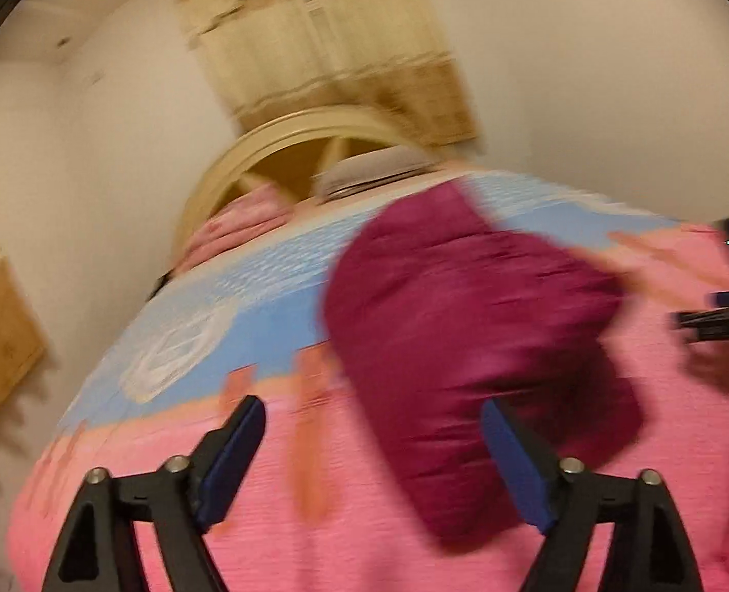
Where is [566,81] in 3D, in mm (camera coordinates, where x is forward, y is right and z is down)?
(1151, 1073, -1187)

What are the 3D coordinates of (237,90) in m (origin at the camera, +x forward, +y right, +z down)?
(1.427, -0.730, -1.189)

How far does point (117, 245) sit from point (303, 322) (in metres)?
2.049

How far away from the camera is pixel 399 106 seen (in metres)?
1.601

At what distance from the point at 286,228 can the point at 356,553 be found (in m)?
1.228

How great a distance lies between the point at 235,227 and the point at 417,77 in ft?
4.272

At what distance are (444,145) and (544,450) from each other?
1.924 meters

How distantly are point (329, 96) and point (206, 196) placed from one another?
91.2 cm

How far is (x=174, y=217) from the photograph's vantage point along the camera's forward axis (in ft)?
5.546

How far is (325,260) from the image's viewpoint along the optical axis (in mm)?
742

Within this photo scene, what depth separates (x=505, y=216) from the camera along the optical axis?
2.158ft

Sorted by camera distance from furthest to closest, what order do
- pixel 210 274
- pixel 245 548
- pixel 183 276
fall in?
pixel 183 276 > pixel 210 274 > pixel 245 548

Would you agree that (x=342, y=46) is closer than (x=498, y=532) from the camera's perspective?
No

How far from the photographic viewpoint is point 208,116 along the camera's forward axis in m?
1.491

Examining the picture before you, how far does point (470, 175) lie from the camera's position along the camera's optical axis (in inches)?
44.61

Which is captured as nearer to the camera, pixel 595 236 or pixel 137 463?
pixel 137 463

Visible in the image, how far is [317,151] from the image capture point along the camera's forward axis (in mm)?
1637

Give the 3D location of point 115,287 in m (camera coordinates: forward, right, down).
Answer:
(1.653, -1.694, -0.083)

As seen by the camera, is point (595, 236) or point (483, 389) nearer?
point (483, 389)

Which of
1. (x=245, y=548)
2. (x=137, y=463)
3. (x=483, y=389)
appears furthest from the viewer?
(x=137, y=463)

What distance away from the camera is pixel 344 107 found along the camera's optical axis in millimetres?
1547

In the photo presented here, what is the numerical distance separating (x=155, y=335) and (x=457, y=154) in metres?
1.815

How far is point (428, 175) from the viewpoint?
4.492 ft
